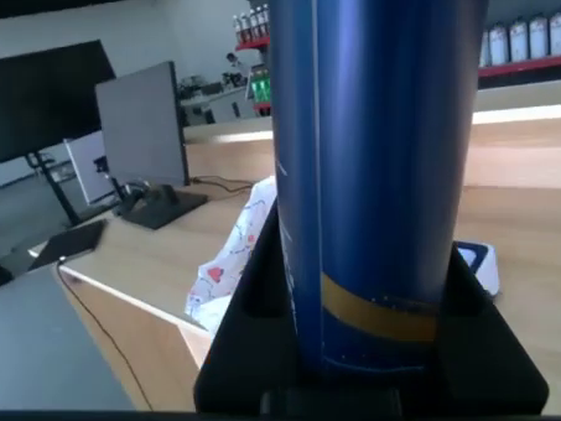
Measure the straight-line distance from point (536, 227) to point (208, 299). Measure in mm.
approximately 500 mm
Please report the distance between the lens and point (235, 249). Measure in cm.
approximately 62.2 cm
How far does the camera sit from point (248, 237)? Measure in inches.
approximately 24.8 in
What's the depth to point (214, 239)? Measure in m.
approximately 0.890 m
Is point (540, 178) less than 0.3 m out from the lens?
no
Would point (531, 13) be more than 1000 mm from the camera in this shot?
yes
